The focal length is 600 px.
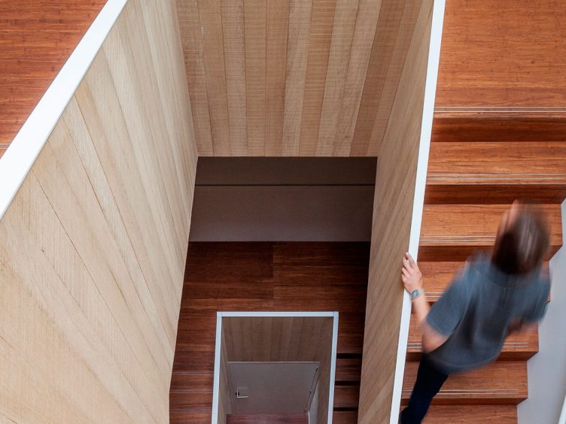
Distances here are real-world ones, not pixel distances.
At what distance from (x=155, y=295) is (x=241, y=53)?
149cm

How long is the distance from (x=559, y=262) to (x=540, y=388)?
616mm

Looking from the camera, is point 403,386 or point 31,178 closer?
point 31,178

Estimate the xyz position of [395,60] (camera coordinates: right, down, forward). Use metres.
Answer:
(0.64, -0.86, 3.42)

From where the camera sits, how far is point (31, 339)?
128 centimetres

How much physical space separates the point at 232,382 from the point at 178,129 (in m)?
4.50

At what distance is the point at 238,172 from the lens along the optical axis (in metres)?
5.46

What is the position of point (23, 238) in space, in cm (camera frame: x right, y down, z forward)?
(-53, 5, 123)

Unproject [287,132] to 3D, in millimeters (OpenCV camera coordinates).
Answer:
(27, -518, 3927)

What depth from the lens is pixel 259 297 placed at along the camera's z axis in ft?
18.0

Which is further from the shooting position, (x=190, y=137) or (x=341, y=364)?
(x=341, y=364)

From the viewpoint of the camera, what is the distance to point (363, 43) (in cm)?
337

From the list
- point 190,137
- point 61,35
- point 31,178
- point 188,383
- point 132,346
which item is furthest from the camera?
point 188,383

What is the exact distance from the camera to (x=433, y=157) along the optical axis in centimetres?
306

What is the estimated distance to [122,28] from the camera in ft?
6.40

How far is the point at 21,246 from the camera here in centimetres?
122

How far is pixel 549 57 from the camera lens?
3.09 meters

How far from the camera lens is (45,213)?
52.7 inches

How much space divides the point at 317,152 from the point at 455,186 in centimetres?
133

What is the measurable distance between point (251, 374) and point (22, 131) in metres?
5.89

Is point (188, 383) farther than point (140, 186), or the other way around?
point (188, 383)

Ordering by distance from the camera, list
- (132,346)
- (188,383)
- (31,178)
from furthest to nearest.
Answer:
(188,383) > (132,346) > (31,178)

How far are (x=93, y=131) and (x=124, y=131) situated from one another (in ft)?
1.14
